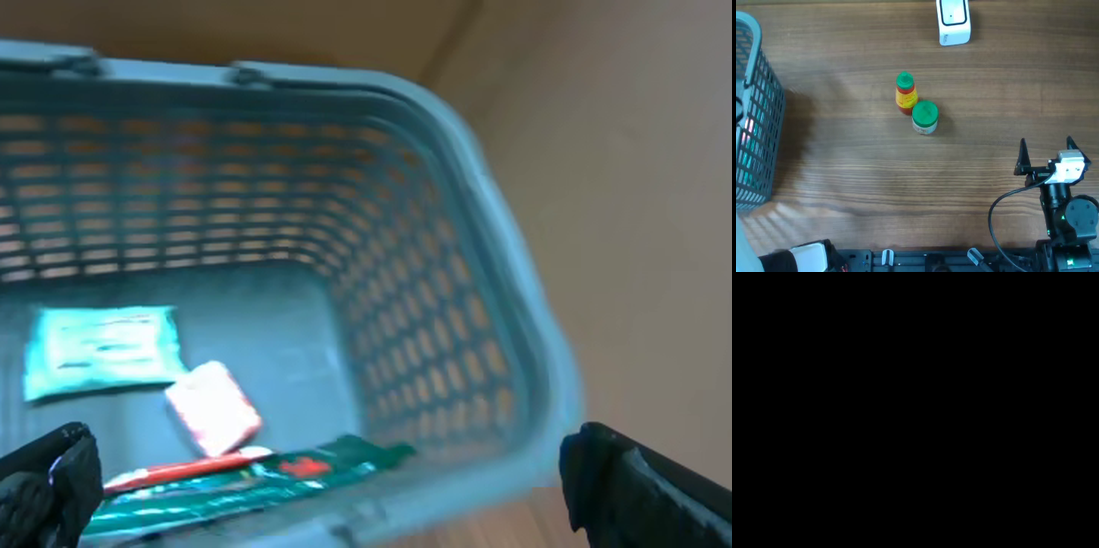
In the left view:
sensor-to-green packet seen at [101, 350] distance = 41.8 cm
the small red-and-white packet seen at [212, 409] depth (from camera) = 43.7 cm
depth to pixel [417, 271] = 42.2 cm
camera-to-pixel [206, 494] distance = 32.6 cm
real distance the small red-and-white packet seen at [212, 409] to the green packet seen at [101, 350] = 10.9 cm
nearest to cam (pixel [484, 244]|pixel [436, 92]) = Pixel [484, 244]
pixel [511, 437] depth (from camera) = 31.1 cm
